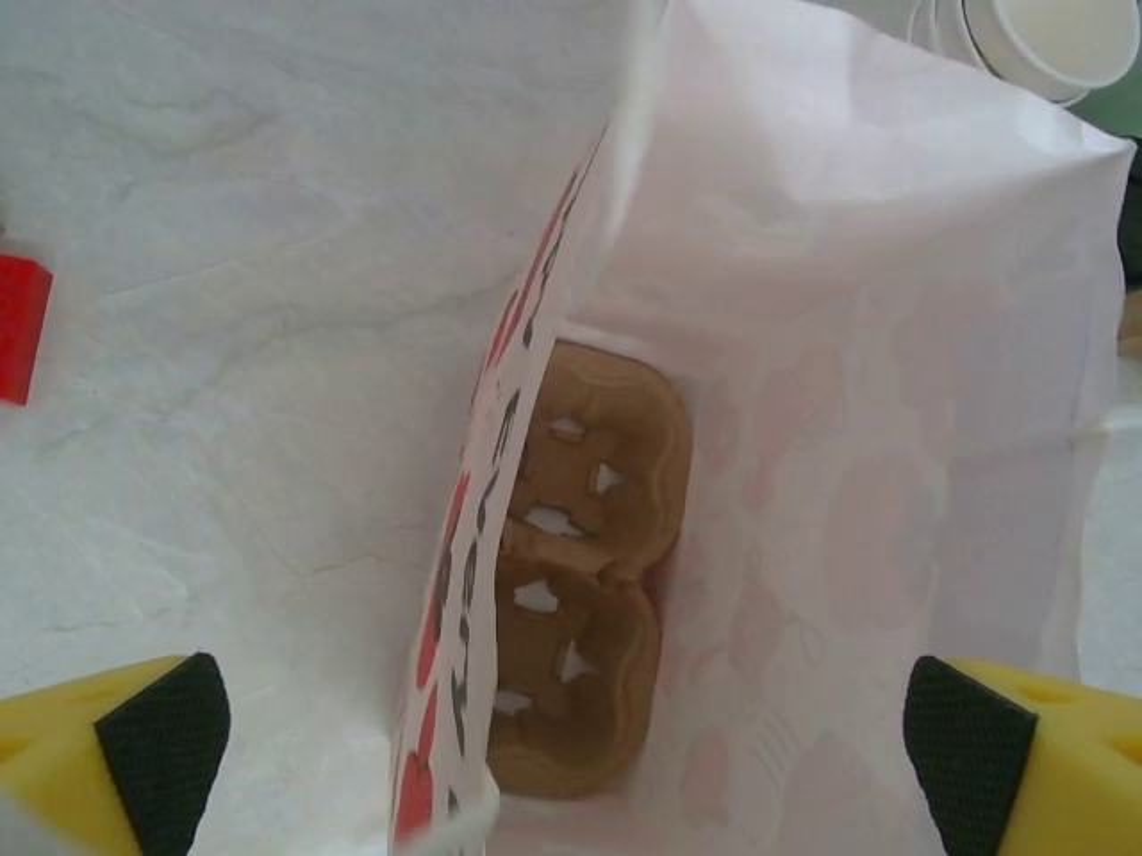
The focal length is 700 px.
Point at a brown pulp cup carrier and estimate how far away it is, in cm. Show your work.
Position in the image: (587, 571)
Edges: (548, 797), (620, 355)
Apparent size = sqrt((620 - 548)^2 + (797 - 355)^2) = 448 px
Actual size ≈ 21.2 cm
Depth = focal length * actual size / apparent size = 700 * 21.2 / 448 = 33.1 cm
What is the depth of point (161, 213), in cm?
34.2
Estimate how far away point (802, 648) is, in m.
0.232
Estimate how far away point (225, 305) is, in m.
0.344
